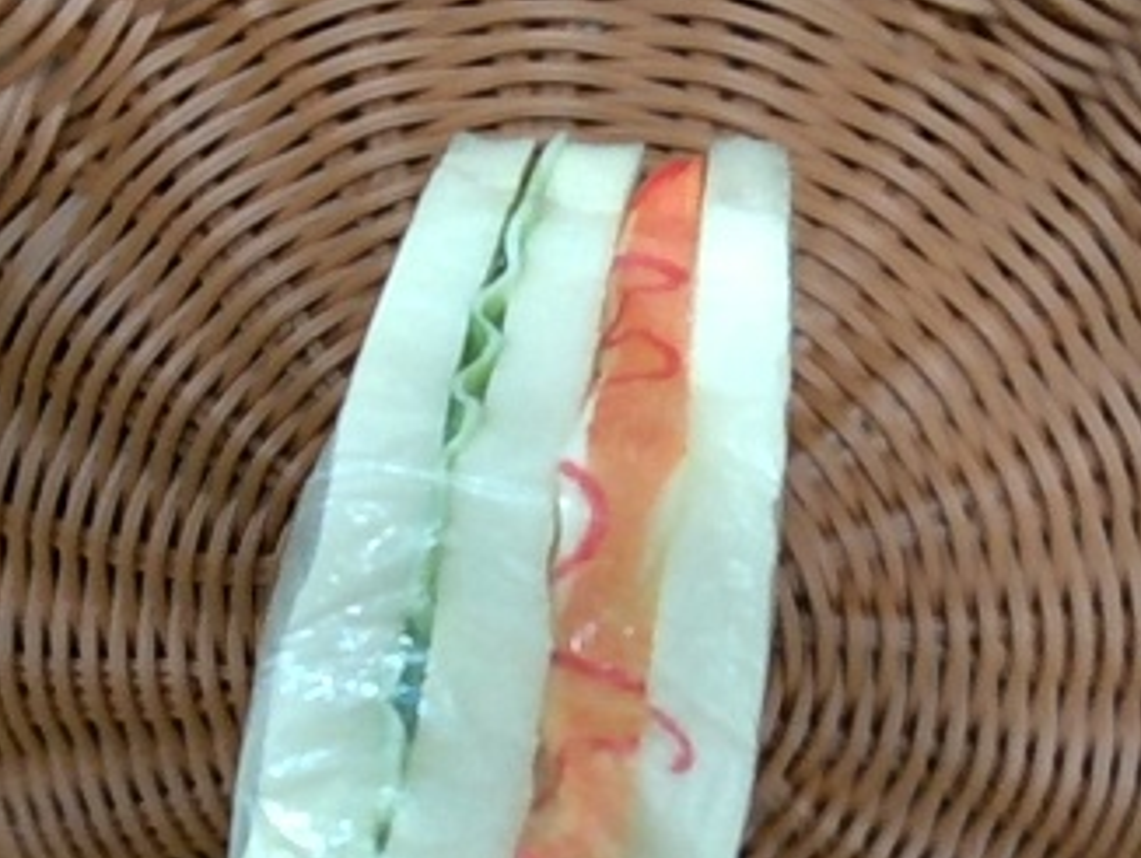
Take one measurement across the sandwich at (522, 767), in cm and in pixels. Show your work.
Real size ≈ 5.1 cm
Edge pixels: (245, 726), (747, 801)
Size in the image = √((747 - 245)² + (801 - 726)²) = 508 px
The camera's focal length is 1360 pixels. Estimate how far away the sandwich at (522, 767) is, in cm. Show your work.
Distance from the camera = focal length · real size / size in the image = 1360 · 5.1 / 508 = 13.7 cm
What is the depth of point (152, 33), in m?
0.198
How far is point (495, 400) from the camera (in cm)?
14.9
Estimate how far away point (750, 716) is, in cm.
13.9
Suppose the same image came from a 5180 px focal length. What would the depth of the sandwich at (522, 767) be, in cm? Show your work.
Distance from the camera = focal length · real size / size in the image = 5180 · 5.1 / 508 = 52.0 cm
